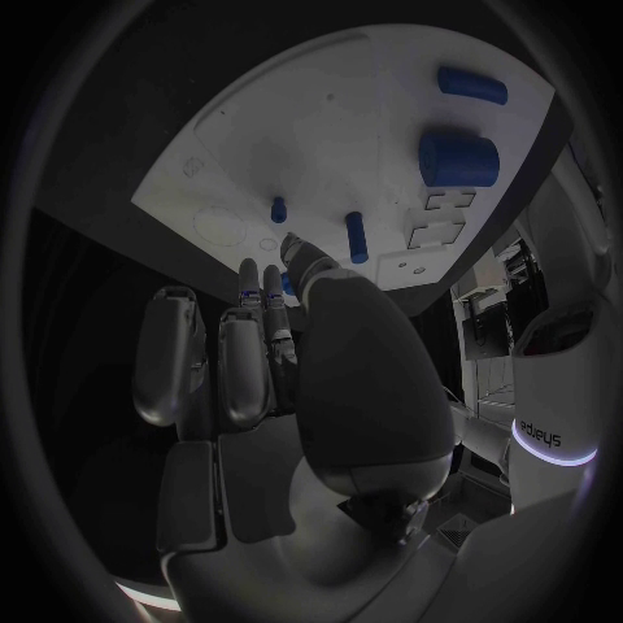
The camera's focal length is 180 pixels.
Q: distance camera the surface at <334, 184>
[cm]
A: approx. 12.4 centimetres
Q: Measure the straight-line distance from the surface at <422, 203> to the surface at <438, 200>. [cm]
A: approx. 1.8 centimetres
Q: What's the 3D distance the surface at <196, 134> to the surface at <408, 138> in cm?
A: approx. 14.4 centimetres
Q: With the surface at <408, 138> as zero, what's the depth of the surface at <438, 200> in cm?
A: approx. 3.7 centimetres
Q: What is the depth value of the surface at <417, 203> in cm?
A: approx. 14.9 centimetres
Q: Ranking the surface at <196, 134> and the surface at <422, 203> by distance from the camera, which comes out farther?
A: the surface at <422, 203>
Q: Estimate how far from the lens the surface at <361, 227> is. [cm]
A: approx. 14.9 centimetres
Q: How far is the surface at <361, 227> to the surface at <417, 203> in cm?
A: approx. 7.2 centimetres
